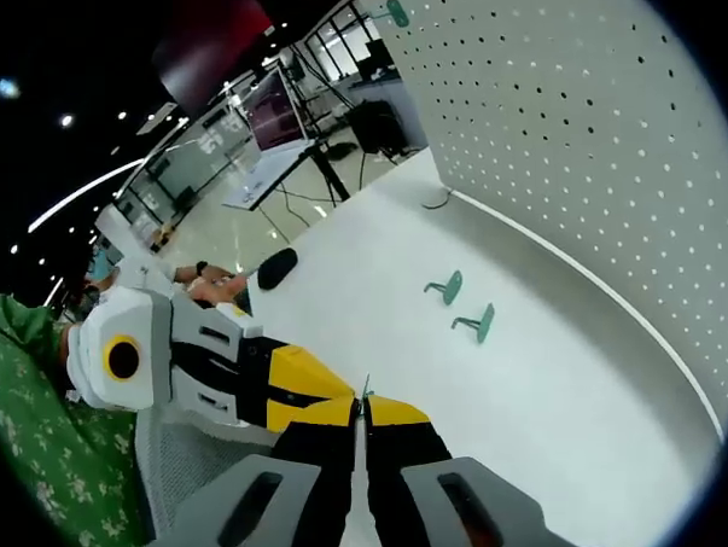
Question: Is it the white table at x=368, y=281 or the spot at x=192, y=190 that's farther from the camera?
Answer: The spot at x=192, y=190.

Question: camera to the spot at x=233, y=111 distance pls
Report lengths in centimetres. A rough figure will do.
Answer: About 444 cm.

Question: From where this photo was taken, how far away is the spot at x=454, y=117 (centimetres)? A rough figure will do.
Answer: About 27 cm.

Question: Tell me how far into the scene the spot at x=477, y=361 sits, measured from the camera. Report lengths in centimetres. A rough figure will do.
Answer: About 24 cm.

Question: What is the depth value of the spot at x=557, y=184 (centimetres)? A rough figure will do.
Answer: About 20 cm.

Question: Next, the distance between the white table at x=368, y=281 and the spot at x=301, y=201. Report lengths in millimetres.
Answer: About 2632 mm.

